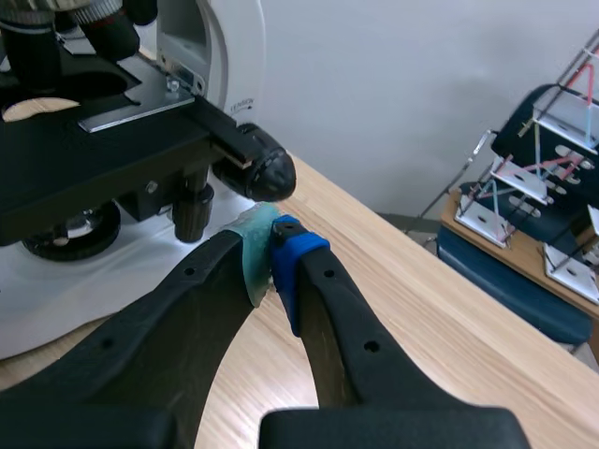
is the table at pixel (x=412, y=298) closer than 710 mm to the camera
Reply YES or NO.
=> YES
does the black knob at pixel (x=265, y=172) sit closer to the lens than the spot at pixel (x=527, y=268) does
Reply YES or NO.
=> YES
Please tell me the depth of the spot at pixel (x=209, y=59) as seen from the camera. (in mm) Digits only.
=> 240
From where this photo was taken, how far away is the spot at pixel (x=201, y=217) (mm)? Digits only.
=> 266
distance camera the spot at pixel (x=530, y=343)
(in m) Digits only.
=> 0.432
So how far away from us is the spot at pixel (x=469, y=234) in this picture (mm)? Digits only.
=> 1059
